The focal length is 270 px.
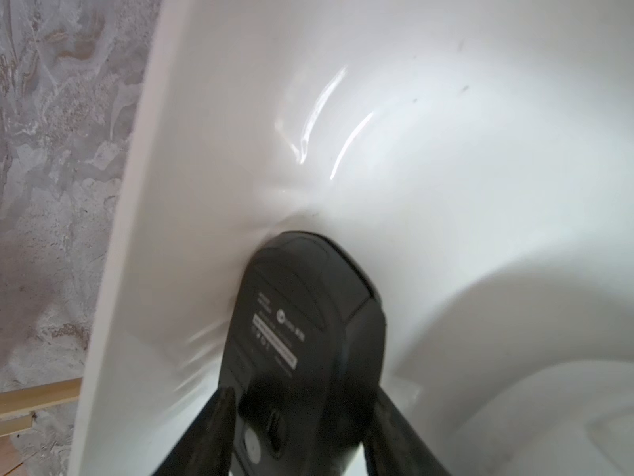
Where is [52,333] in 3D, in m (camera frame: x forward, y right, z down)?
(0.206, -0.222, 0.075)

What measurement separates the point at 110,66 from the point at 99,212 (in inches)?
3.02

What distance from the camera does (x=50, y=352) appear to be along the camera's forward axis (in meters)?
0.215

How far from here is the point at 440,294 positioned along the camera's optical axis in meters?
0.091

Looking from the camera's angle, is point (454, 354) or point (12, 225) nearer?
point (454, 354)

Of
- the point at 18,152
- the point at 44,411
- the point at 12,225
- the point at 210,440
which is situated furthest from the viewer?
the point at 44,411

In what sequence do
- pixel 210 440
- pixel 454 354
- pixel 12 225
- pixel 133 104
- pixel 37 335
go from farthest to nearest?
pixel 37 335 > pixel 12 225 > pixel 133 104 > pixel 454 354 > pixel 210 440

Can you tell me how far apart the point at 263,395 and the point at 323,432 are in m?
0.023

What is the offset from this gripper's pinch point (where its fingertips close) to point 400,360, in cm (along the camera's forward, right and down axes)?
(0.8, 3.8, -0.9)

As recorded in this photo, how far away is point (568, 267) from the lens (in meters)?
0.075

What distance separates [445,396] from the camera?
99 mm

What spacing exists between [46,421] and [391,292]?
378 mm

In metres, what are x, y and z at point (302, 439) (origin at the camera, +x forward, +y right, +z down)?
(0.072, -0.004, 0.051)

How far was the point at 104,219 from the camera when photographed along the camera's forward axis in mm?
153

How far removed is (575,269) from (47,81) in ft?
0.836

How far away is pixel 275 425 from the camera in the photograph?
0.256 ft

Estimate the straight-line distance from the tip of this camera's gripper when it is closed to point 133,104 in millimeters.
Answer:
146

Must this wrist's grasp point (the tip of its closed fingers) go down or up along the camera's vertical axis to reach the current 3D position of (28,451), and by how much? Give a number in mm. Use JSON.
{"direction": "down", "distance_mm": 188}

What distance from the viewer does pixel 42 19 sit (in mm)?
139

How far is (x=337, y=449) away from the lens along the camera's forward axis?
0.071 meters

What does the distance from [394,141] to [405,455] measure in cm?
7.4

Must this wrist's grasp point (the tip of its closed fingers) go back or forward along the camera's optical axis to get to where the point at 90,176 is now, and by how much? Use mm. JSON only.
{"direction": "forward", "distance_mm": 56}

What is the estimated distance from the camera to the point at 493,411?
3.72 inches

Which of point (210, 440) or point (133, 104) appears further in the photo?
point (133, 104)

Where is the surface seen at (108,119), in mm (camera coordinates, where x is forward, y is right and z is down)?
(135, -112, -59)

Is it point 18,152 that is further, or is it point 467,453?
point 18,152
